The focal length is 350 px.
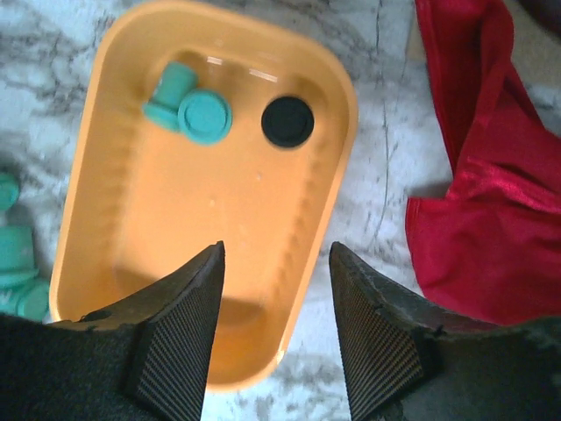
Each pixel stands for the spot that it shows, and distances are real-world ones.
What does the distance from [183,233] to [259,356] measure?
0.115 metres

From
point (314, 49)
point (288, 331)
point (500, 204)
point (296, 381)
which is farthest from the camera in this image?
point (296, 381)

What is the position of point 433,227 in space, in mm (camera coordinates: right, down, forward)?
(121, 12, 276)

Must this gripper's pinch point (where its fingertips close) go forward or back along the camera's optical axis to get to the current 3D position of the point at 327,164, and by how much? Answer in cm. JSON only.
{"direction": "forward", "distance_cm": 9.6}

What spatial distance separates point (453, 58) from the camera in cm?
26.3

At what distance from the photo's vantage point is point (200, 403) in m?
0.102

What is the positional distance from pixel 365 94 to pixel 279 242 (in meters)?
0.139

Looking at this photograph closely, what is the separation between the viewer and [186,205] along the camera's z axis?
0.282m

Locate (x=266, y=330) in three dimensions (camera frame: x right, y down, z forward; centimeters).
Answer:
(-1.3, 9.6, 28.2)

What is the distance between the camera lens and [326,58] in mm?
207

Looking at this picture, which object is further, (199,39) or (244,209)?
(244,209)

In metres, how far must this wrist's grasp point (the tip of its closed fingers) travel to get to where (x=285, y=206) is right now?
0.137

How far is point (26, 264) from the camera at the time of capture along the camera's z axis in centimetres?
26.9

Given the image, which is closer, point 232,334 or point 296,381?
point 232,334

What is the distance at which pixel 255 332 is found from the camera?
288mm

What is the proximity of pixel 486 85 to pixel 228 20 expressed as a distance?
0.557ft

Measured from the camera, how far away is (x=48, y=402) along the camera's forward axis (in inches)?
1.62

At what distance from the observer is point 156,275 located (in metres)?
0.292

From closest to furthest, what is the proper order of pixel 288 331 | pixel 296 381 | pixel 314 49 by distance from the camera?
pixel 314 49 → pixel 288 331 → pixel 296 381

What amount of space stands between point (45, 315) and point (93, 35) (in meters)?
0.230

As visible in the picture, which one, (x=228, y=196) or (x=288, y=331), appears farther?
(x=228, y=196)

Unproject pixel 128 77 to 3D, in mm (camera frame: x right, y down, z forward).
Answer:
(-105, -92, 232)

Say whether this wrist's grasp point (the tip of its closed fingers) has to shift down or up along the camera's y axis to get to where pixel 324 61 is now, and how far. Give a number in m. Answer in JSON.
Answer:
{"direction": "up", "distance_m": 0.109}

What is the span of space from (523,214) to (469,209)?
1.97 inches

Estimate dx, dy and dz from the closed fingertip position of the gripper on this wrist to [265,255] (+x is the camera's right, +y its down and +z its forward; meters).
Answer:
(-0.009, 0.018, 0.143)

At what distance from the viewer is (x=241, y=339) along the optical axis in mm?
286

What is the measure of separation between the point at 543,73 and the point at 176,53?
0.286 m
